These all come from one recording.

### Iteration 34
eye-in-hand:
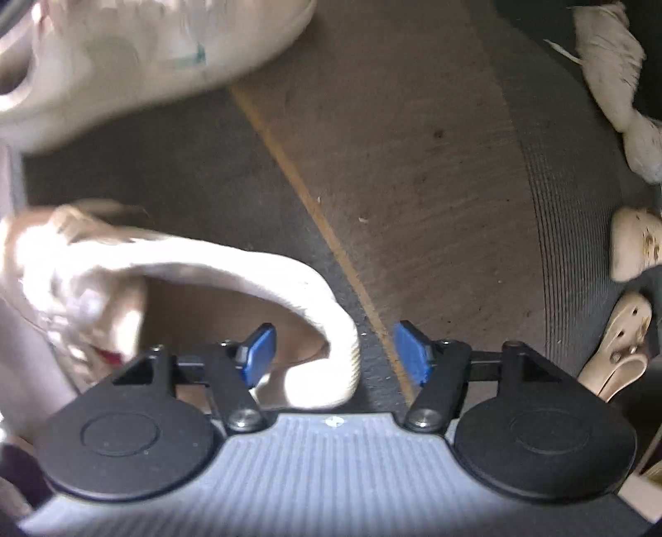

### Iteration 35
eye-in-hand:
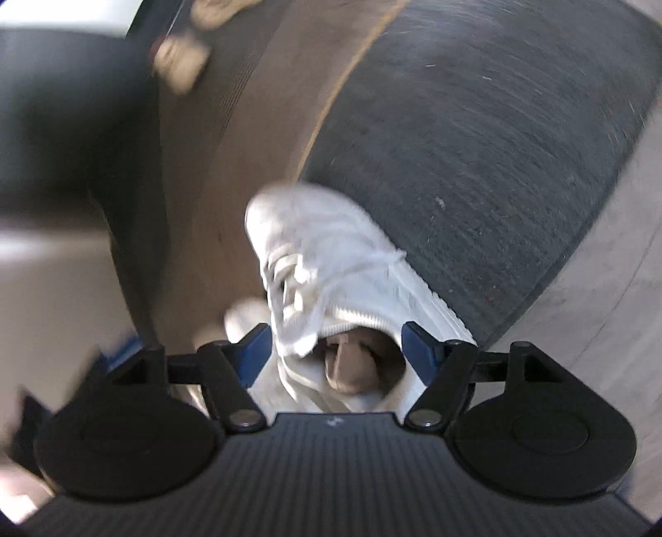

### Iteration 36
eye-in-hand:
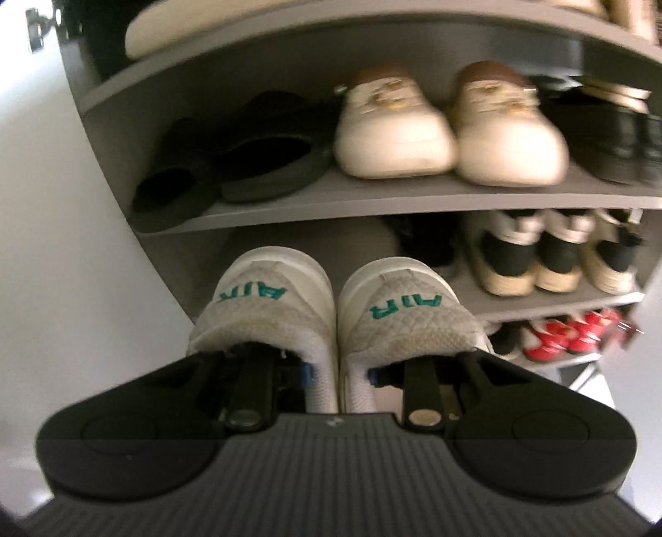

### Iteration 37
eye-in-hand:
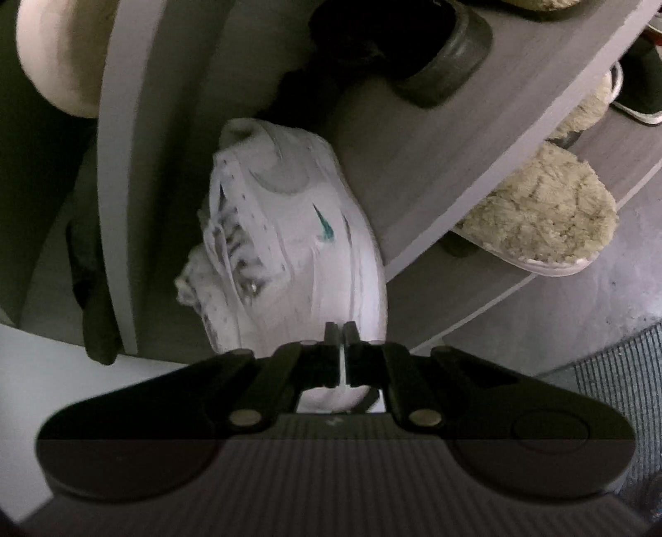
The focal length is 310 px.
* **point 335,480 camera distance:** 4.4 cm
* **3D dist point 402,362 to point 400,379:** 1.0 cm
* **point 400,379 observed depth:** 7.7 cm
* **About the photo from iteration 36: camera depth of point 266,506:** 3.8 cm
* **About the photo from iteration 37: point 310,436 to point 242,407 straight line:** 1.8 cm
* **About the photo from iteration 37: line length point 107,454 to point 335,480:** 4.6 cm
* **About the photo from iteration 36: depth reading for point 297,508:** 3.8 cm
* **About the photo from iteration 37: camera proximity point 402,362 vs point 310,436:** Point 310,436
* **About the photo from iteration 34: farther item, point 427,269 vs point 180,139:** Point 427,269
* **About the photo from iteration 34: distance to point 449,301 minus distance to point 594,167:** -5.0 cm
